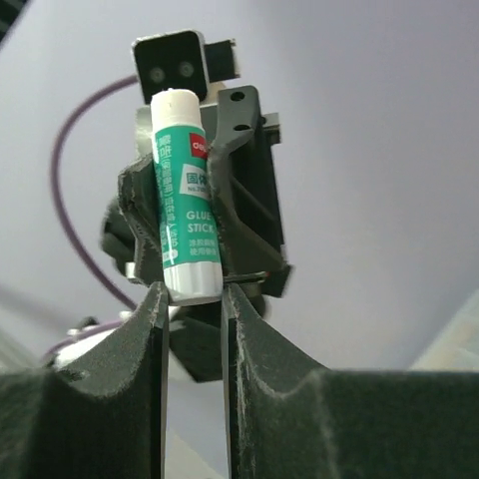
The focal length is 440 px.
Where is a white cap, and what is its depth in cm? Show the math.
Position in the image: (174, 105)
Edge pixels: (150, 111), (198, 107)
Span in pixels = √((198 - 150)² + (111 - 107)²) = 48 px
Physical span ≈ 1.7 cm
Depth = focal length × physical span / span in pixels = 440 × 1.7 / 48 = 15.6 cm
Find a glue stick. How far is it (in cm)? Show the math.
Position in the image: (180, 150)
Edge pixels: (159, 199), (209, 194)
Span in pixels = √((209 - 159)² + (199 - 194)²) = 50 px
Physical span ≈ 1.6 cm
Depth = focal length × physical span / span in pixels = 440 × 1.6 / 50 = 14.1 cm
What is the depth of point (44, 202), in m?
0.823
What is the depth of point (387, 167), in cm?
71.1
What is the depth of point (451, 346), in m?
0.611
